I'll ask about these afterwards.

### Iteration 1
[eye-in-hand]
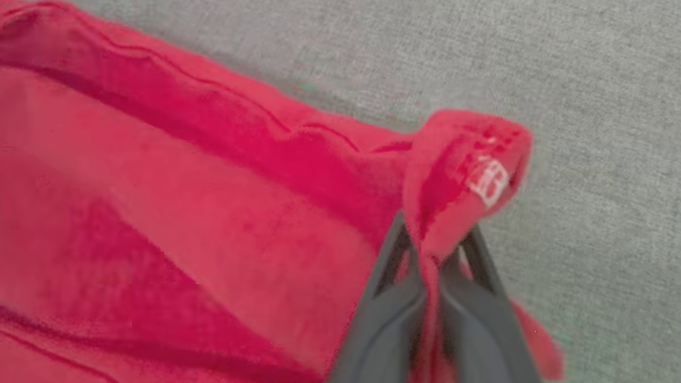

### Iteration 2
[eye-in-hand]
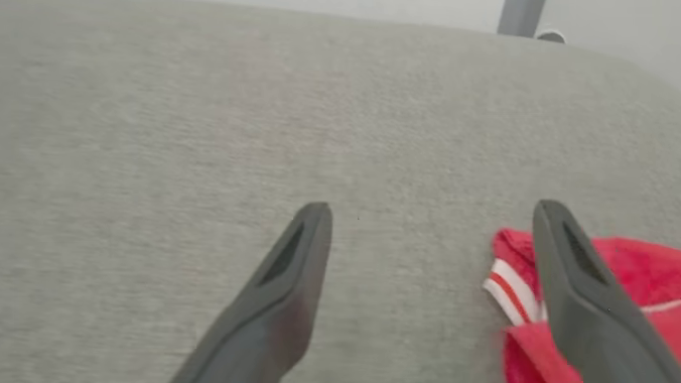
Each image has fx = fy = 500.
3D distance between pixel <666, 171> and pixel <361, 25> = 0.22 meters
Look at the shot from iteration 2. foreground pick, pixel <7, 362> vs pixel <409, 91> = pixel <7, 362>
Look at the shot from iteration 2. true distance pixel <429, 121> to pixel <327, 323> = 0.13 meters
